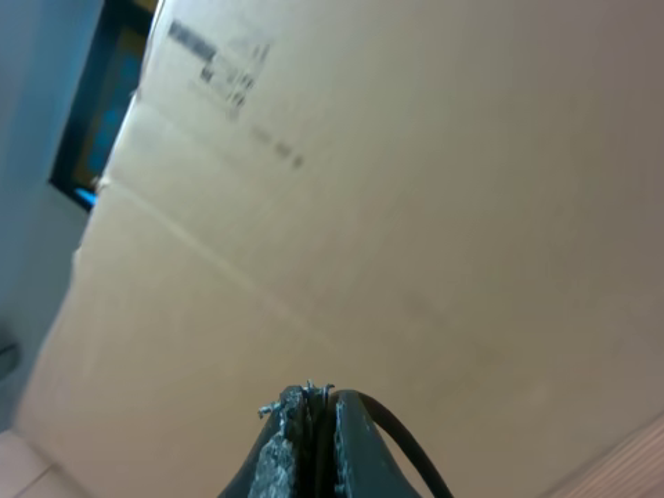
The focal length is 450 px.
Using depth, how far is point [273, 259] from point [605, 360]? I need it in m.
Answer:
Roughly 0.421 meters.
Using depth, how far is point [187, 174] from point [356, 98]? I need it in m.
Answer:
Roughly 0.254 meters.
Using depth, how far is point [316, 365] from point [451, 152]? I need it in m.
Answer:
Roughly 0.346 meters.
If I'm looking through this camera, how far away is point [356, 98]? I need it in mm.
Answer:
507 millimeters.
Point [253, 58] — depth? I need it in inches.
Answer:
20.8 inches.
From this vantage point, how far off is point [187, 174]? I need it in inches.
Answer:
The depth is 23.9 inches.
